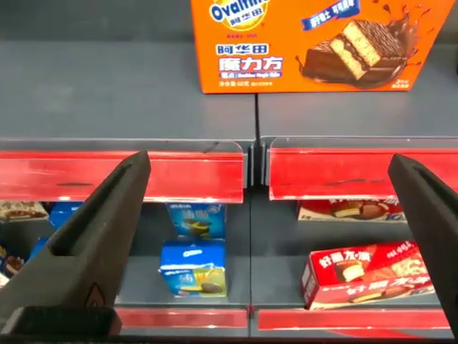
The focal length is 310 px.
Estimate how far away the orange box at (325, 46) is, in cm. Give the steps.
Actual size ≈ 18.0 cm
Opposite edges: (196, 46), (430, 46)
Size in pixels = 430 - 196 = 234 px
Depth = focal length * actual size / size in pixels = 310 * 18.0 / 234 = 23.8 cm
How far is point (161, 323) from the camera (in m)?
0.558
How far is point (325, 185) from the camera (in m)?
0.244
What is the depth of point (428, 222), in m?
0.097
